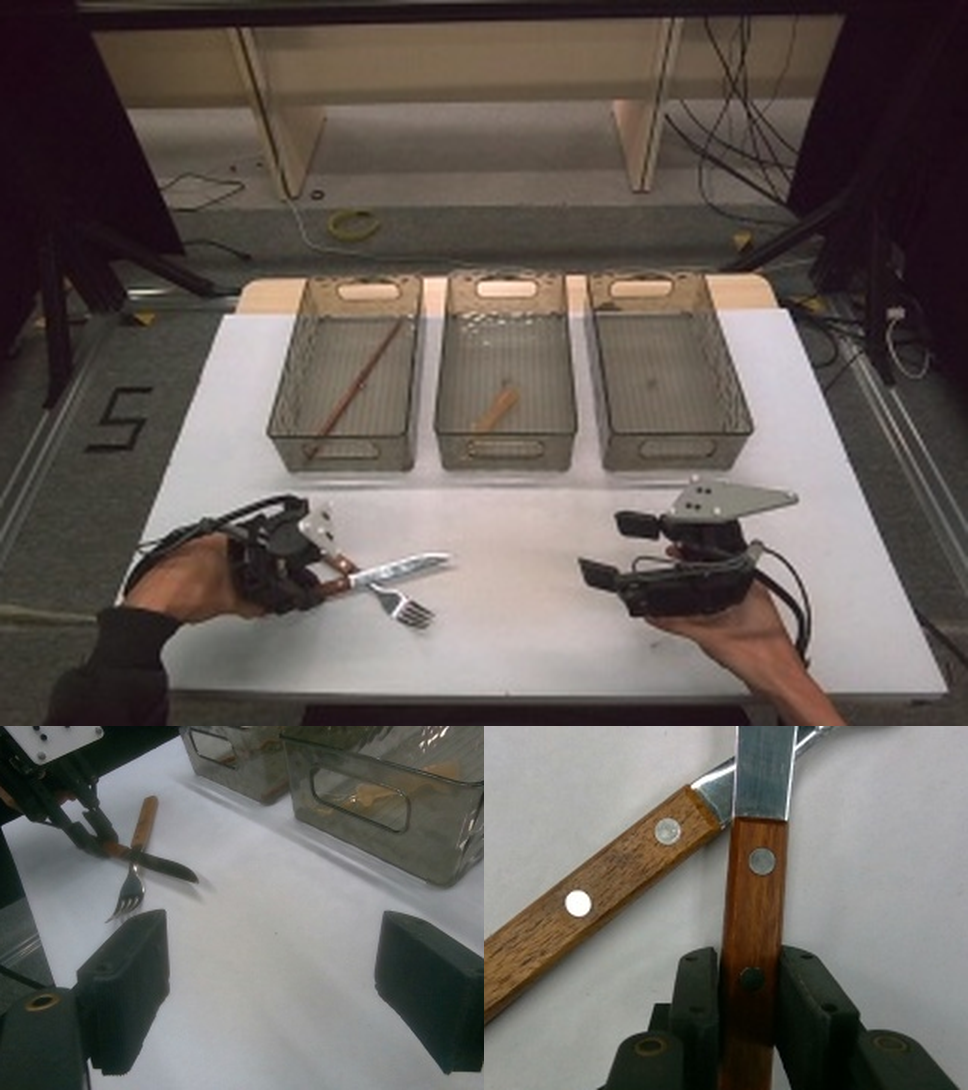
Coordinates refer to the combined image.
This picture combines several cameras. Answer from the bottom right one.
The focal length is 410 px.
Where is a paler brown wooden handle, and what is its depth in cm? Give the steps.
Position in the image: (547, 925)
Edge pixels: (531, 904), (567, 950)
Apparent span = sqrt((567 - 531)**2 + (950 - 904)**2) = 58 px
Actual span ~ 1.4 cm
Depth = focal length * actual span / apparent span = 410 * 1.4 / 58 = 9.9 cm
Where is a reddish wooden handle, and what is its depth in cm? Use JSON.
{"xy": [750, 953], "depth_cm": 8.8}
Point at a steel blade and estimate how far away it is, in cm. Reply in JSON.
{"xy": [765, 770], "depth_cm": 8.6}
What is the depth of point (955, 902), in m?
0.107
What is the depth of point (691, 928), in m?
0.108
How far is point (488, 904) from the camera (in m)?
0.107
